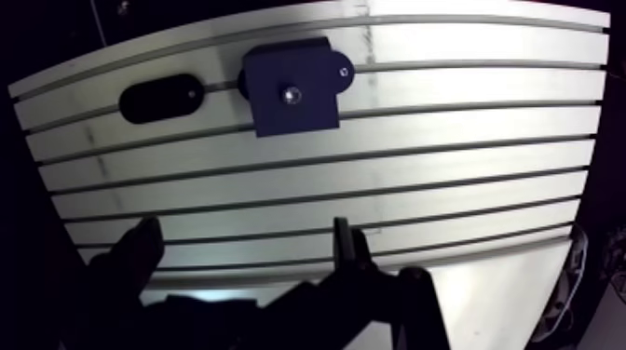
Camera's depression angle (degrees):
62
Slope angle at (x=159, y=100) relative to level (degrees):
6
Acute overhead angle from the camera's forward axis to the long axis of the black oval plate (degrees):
85
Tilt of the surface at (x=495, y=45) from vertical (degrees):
90
